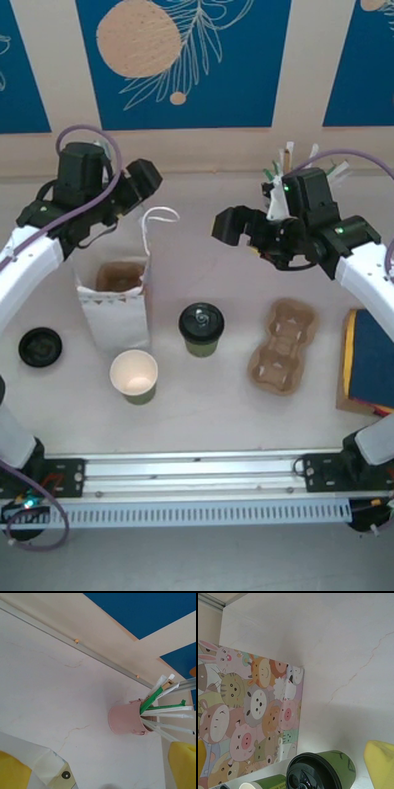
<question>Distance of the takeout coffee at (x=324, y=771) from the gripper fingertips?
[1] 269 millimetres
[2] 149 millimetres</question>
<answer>2</answer>
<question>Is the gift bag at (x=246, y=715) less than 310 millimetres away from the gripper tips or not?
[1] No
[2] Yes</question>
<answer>2</answer>
